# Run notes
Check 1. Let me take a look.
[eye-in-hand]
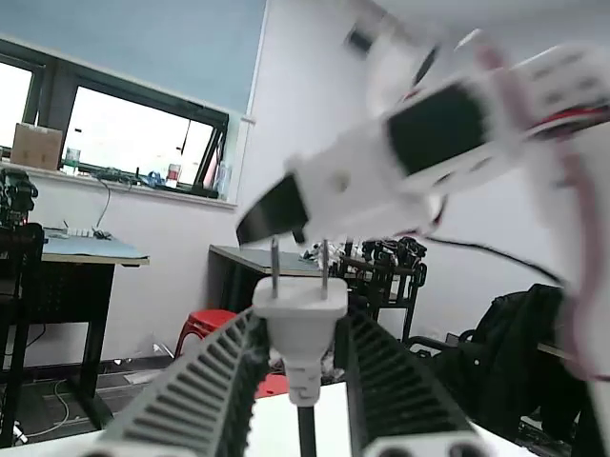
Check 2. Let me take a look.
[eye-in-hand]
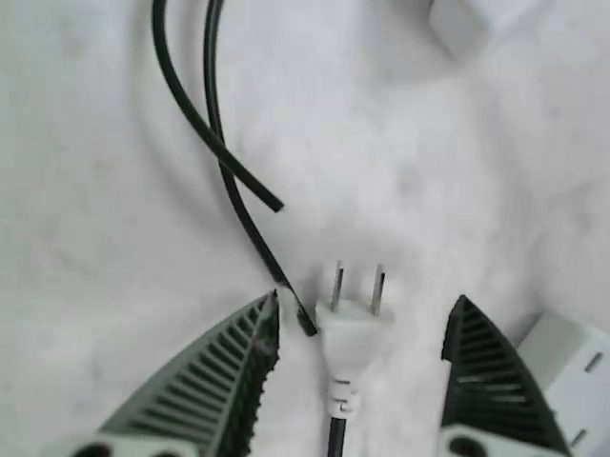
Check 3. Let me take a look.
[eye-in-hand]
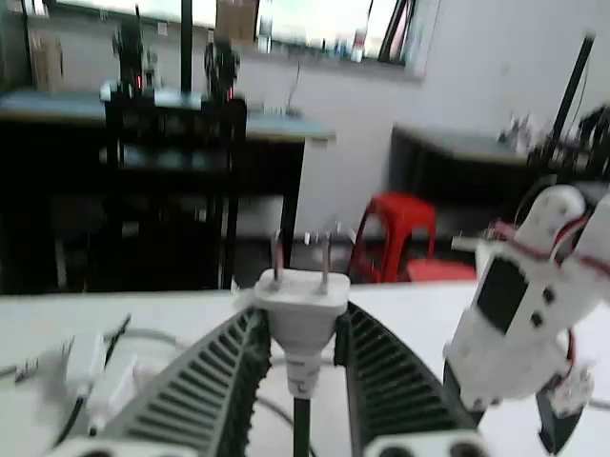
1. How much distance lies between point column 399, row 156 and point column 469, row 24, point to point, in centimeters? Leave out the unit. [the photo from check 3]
61
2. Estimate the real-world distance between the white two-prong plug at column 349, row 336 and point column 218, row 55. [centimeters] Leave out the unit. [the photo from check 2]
9
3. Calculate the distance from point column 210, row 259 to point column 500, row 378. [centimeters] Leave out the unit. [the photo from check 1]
146
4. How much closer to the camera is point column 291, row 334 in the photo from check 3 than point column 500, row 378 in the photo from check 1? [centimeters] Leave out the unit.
134
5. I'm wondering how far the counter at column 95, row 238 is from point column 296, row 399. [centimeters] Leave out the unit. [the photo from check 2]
8
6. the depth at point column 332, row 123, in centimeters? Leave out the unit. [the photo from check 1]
269
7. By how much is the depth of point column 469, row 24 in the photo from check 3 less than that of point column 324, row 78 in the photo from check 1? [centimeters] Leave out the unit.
77
